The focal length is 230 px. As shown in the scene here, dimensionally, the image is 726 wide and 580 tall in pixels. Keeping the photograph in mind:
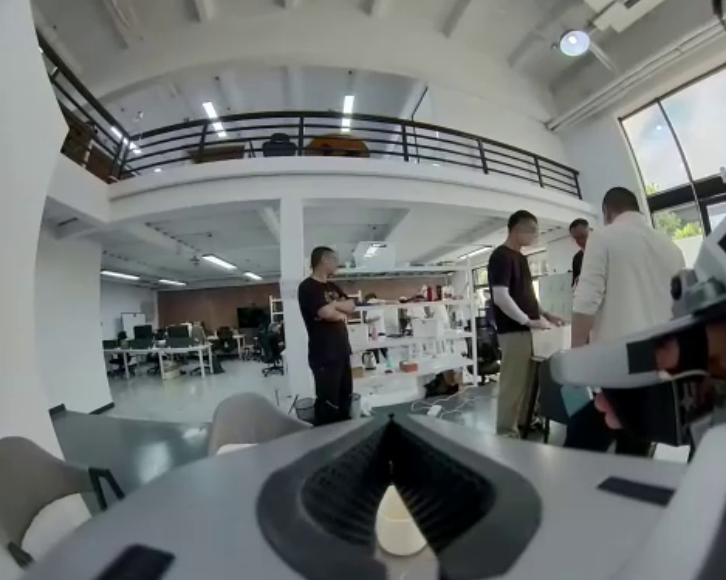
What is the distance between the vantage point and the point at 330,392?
1.623 meters

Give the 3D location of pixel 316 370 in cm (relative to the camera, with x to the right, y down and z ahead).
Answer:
(-34.7, 58.8, 164.9)

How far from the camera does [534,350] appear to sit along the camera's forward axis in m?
1.355

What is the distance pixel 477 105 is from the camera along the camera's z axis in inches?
132.43

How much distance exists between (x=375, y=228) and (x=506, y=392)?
3375mm

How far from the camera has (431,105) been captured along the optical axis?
129.44 inches

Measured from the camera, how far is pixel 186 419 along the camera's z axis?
2.415 metres

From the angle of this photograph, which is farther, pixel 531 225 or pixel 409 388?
pixel 409 388

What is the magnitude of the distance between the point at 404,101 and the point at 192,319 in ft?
24.011

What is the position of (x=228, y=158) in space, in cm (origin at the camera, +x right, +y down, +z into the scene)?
(-174.4, -168.5, 260.7)

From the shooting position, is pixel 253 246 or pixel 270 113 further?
pixel 253 246

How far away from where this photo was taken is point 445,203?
266.9 cm

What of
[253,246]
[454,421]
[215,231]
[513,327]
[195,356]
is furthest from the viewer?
[195,356]

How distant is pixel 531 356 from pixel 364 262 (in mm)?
2002

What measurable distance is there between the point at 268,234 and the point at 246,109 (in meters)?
3.621

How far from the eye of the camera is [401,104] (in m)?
4.424

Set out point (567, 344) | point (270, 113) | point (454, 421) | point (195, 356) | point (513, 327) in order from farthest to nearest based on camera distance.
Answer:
point (195, 356)
point (270, 113)
point (454, 421)
point (513, 327)
point (567, 344)

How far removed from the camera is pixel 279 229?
3411 millimetres

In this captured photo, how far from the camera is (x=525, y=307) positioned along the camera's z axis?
58.23 inches

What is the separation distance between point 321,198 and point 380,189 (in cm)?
66.9

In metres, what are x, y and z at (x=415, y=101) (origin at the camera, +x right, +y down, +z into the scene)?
(1.059, -4.164, 4.257)

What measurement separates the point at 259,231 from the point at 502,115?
4.983 meters

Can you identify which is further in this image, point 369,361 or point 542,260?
point 542,260
